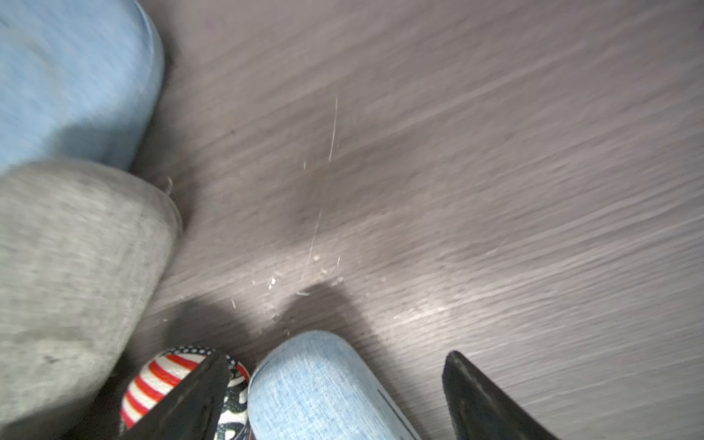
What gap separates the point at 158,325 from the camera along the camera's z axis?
0.480ft

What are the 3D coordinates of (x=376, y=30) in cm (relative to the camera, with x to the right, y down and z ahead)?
(1.6, -8.3, 11.5)

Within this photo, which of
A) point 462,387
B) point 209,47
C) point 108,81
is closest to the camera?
point 462,387

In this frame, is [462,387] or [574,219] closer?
[462,387]

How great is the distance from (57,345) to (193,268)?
0.055m

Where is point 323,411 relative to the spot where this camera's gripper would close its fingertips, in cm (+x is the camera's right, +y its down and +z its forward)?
(-0.9, 2.3, 0.8)

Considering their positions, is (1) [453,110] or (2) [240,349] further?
(2) [240,349]

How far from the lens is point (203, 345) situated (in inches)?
5.73

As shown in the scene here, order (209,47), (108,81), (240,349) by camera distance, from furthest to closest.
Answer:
(240,349), (209,47), (108,81)

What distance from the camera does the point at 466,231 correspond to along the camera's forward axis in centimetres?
12.4

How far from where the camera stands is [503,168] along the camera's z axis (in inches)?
4.68

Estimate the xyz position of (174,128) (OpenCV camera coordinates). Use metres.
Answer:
(-0.087, -0.045, 0.128)

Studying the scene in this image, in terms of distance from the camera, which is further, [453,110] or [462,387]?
[453,110]

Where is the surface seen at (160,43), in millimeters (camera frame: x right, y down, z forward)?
(-83, -76, 112)

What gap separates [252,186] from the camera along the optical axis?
130 mm

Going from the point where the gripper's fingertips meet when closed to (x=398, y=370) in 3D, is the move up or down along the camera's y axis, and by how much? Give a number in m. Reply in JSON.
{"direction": "down", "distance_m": 0.027}

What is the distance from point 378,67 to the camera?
11.7 cm

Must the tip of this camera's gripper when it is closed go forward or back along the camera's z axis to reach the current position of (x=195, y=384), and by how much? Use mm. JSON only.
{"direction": "back", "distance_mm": 29}

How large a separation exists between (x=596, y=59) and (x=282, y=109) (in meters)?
0.144

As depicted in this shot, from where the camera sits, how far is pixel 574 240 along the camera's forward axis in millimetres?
121

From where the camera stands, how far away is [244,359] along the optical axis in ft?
0.476

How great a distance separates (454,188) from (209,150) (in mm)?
126

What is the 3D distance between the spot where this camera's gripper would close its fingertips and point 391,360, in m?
0.055

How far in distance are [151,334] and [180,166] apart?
96 mm

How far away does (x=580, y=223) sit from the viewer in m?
0.119

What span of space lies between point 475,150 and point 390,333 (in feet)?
0.322

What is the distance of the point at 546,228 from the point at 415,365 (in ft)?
0.309
